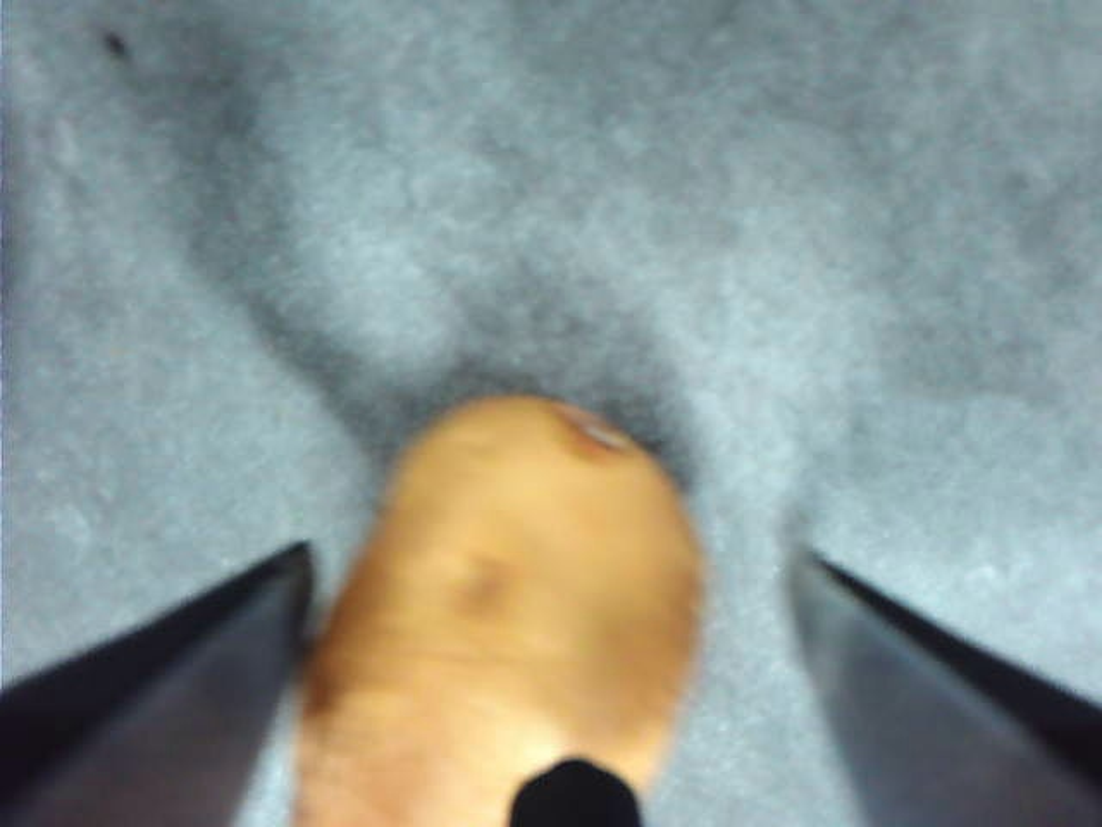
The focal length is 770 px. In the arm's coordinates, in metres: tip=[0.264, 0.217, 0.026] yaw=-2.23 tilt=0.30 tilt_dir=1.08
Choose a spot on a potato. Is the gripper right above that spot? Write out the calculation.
Potato: pixel (507, 602)
Where the gripper would land: (564, 561)
Error right in the image: about 0.000 m
Error up in the image: about 0.011 m, after correcting for the viewing angle (in raw pixels, the point is below the landing spot)
Image right, in the arm's axes = (cos(yaw), sin(yaw)) = (cos(-2.23), sin(-2.23)) = (-0.612, -0.790)
Image up, in the arm's axes = (-sin(yaw), cos(yaw)) = (0.790, -0.612)
Move = error right * image right + error up * image up = 0.000 * (-0.612, -0.790) + 0.011 * (0.790, -0.612) = (0.009, -0.007) m
New position = tip + move = (0.264, 0.217) + (0.009, -0.007) = (0.273, 0.210) m
Length of the move = sqrt(0.009^2 + (-0.007)^2) = 0.011 m
Lined up (within 0.02 m)? 0.011 < 0.02, so yes
